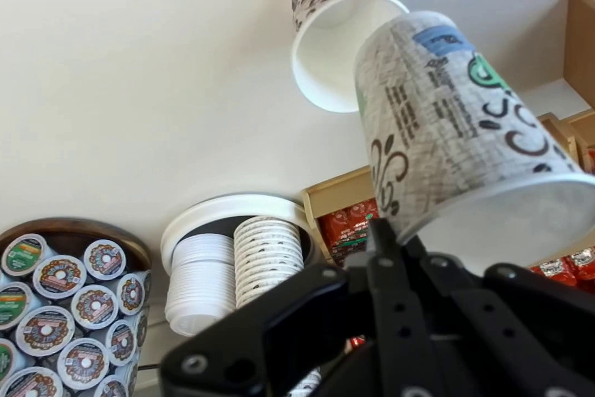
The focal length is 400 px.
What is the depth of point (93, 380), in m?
0.419
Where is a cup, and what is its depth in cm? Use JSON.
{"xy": [483, 189], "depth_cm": 12.8}
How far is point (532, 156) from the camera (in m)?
0.133
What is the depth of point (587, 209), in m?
0.156
